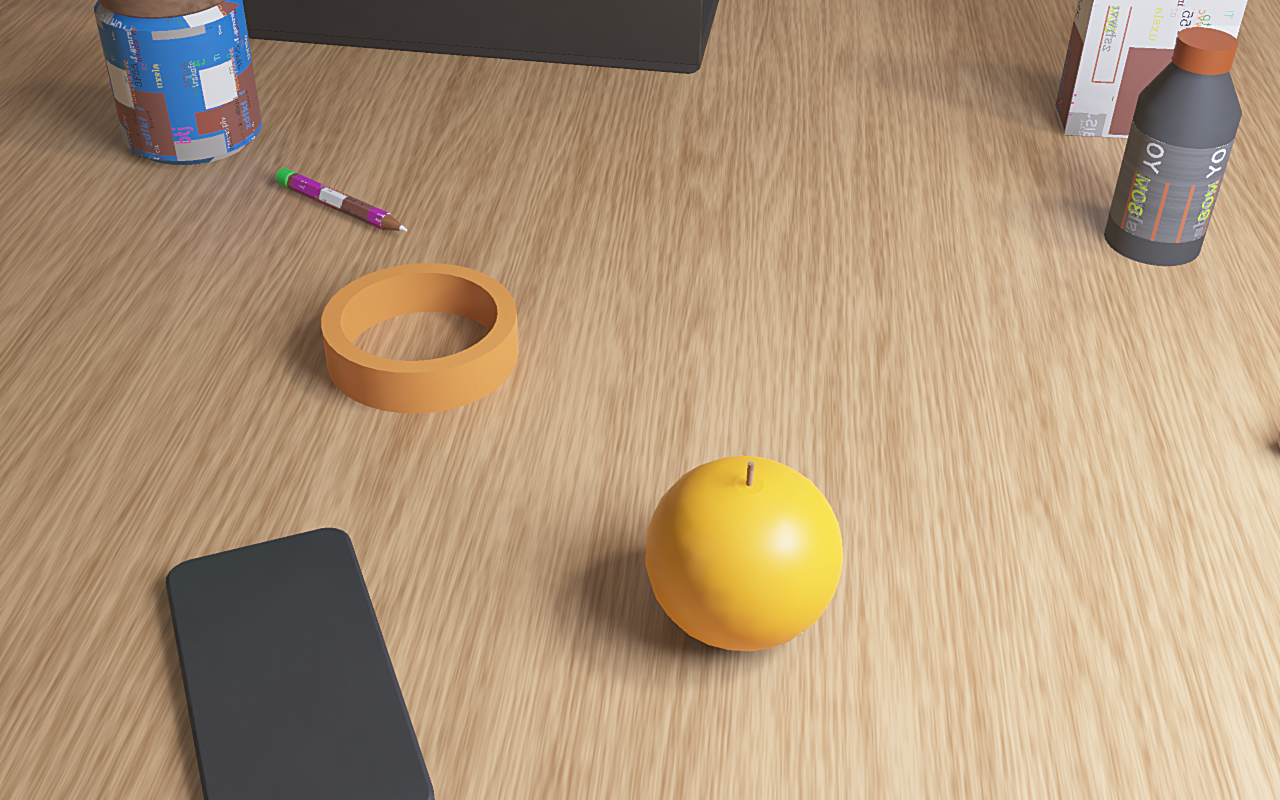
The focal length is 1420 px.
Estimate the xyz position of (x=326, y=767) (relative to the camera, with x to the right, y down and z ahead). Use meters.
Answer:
(-0.110, 0.129, 0.498)

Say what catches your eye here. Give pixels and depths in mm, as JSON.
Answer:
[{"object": "pencil", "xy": [337, 200], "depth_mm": 809}]

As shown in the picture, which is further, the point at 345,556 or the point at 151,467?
the point at 151,467

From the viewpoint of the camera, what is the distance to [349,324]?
0.706 m

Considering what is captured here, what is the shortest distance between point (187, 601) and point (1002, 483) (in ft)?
1.155

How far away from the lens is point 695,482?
534 millimetres

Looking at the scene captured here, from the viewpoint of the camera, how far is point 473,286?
71.7 cm

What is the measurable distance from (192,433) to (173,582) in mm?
106

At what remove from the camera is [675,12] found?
0.935 m

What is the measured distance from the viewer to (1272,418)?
26.66 inches

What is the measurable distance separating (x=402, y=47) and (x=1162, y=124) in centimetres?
51.2

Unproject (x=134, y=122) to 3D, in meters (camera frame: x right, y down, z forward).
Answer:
(-0.299, -0.164, 0.839)

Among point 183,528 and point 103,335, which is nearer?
point 183,528

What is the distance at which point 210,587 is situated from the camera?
1.857ft

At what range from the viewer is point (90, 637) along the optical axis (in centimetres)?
55.5

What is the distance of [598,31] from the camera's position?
3.130ft

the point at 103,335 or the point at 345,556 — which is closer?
the point at 345,556

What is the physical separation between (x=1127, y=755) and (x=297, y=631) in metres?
0.314
